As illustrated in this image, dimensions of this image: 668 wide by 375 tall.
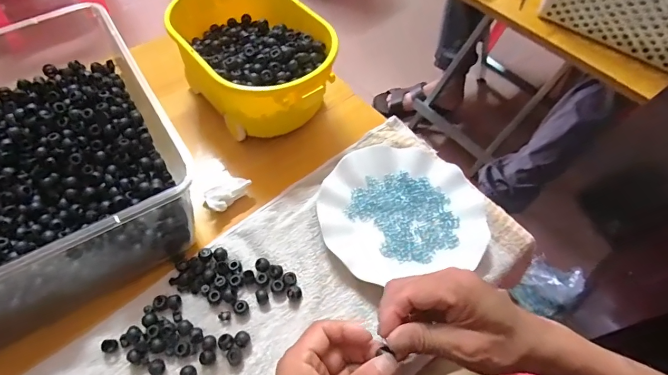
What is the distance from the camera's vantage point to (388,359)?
0.294 m

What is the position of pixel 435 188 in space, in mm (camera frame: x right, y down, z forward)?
(117, 3, 482)

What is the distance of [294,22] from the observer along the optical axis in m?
0.538

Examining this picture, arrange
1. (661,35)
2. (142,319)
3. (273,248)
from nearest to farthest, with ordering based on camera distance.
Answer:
(142,319) → (273,248) → (661,35)

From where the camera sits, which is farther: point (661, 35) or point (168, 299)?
point (661, 35)

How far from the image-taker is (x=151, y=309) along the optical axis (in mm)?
371

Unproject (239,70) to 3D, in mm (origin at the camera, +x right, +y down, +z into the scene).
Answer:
(-121, -146, 483)

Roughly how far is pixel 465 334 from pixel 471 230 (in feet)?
0.562

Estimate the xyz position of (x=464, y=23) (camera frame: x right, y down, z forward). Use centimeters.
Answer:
(32.6, -41.9, 107.9)

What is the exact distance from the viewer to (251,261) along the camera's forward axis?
1.357 feet

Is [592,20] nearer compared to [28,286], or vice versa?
[28,286]

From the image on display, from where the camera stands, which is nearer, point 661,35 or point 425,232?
point 425,232

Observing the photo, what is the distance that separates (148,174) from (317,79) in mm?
217

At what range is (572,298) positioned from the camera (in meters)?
0.824

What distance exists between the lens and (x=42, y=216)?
0.378 metres

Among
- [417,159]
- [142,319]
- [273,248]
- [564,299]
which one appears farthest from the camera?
[564,299]

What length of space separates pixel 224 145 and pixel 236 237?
0.152 meters

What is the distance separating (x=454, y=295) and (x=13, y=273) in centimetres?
37.1

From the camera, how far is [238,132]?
49.6cm

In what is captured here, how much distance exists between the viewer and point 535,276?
34.08 inches

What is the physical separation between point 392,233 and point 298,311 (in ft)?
0.456

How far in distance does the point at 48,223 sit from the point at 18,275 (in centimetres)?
7.8

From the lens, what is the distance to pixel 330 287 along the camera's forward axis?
0.413 meters
